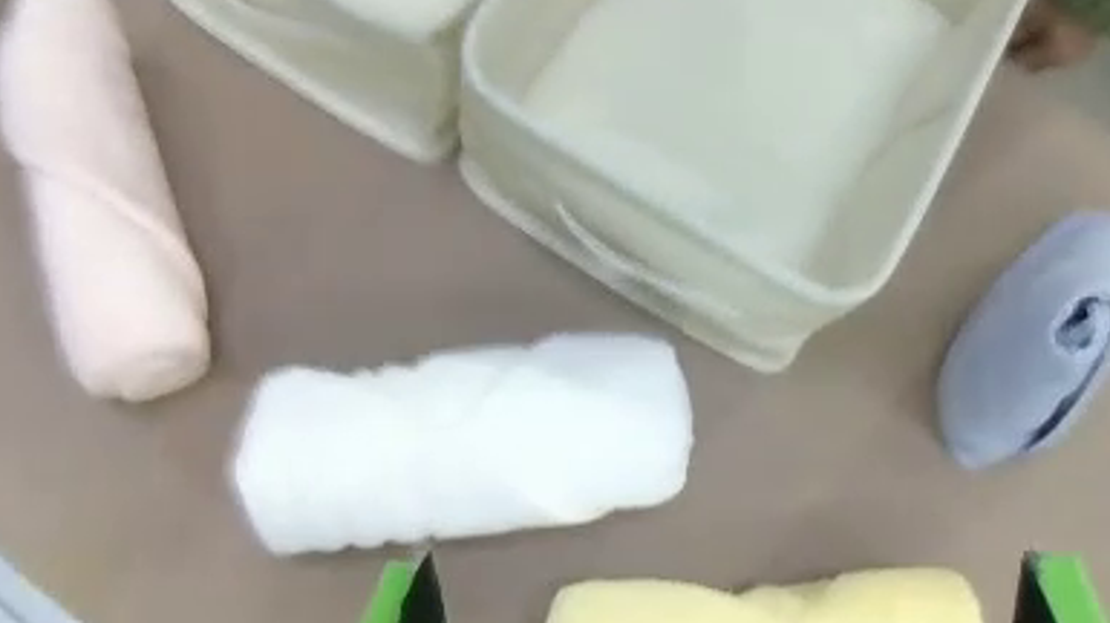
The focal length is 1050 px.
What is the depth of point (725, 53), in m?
0.620
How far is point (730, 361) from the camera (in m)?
0.581
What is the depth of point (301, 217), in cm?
54.5
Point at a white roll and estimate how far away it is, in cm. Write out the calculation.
Pixel: (563, 431)
Edge pixels: (235, 469), (690, 415)
Apparent size = sqrt((690 - 235)^2 + (469 - 415)^2) = 458 px
Real size: about 21.4 cm
Depth = focal length * real size / apparent size = 1050 * 21.4 / 458 = 49.1 cm
